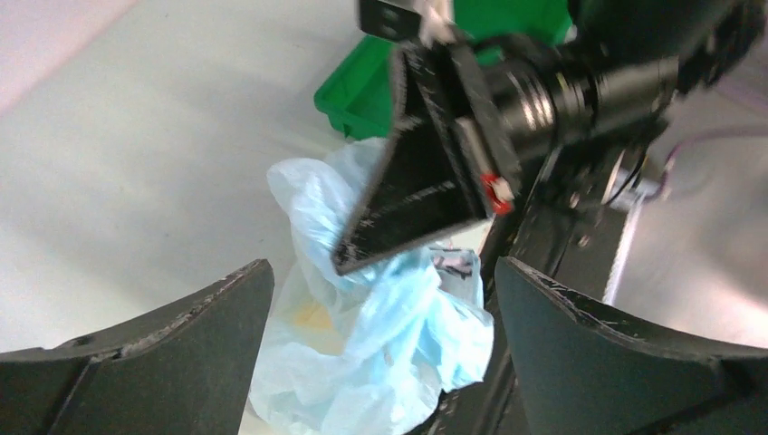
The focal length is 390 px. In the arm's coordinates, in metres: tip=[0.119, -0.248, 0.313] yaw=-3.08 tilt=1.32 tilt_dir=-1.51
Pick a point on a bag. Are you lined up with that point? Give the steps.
Bag: at (377, 340)
Where the gripper would land if lowered straight down: (385, 302)
Offset right in the image ≈ -0.003 m
Offset up in the image ≈ -0.019 m
Image right, in the arm's axes = (cos(yaw), sin(yaw)) = (cos(-3.08), sin(-3.08)) = (-0.998, -0.062)
Image up, in the arm's axes = (-sin(yaw), cos(yaw)) = (0.062, -0.998)
Move = offset right × image right + offset up × image up = -0.003 × (-0.998, -0.062) + (-0.019) × (0.062, -0.998) = (0.002, 0.019) m
Goal = tip + move = (0.119, -0.248) + (0.002, 0.019) = (0.121, -0.229) m
Distance to move = √(0.002² + 0.019²) = 0.019 m
Lined up (within 0.02 m)? 0.019 < 0.02, so yes
